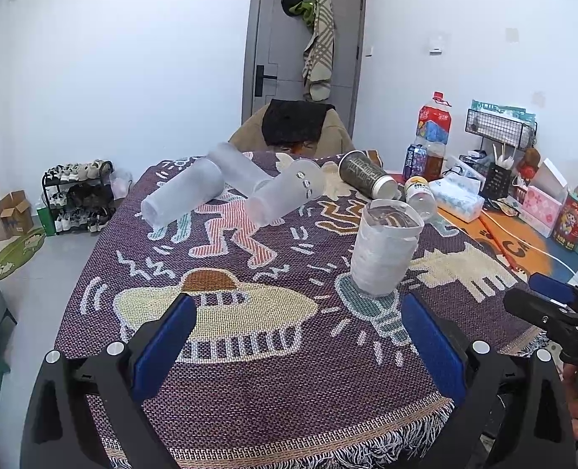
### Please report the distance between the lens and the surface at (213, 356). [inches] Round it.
About 9 inches

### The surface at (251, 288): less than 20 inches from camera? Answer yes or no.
Yes

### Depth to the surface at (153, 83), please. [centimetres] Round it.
About 139 centimetres

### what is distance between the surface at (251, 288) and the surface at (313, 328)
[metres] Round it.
About 0.09 metres

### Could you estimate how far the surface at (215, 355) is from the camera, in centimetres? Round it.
About 22 centimetres

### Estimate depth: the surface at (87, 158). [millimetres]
About 1496 millimetres

